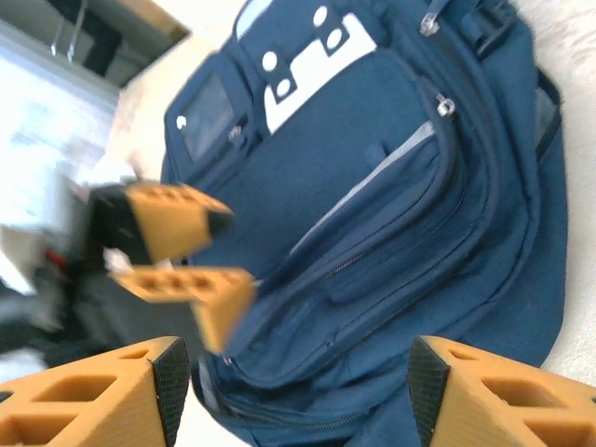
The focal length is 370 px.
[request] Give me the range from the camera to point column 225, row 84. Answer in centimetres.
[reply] 39.9cm
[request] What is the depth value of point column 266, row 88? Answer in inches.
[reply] 13.7in
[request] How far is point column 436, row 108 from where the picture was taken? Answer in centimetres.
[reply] 20.8cm
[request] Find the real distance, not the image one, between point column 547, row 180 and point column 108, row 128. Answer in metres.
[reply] 0.858m
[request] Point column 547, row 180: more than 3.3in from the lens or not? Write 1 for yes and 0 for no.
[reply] 1
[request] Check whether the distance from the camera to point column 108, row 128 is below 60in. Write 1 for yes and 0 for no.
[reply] 1
